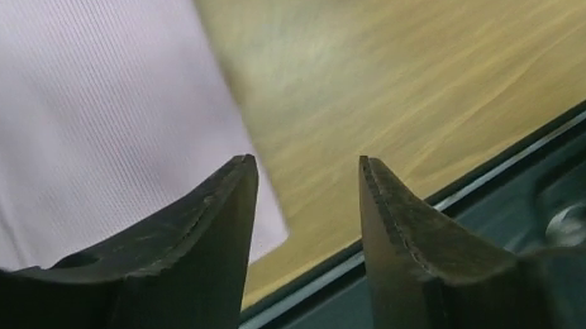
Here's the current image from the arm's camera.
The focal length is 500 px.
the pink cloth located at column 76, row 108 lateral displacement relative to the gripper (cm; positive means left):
8.6
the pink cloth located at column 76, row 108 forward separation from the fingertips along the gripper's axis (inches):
1.3
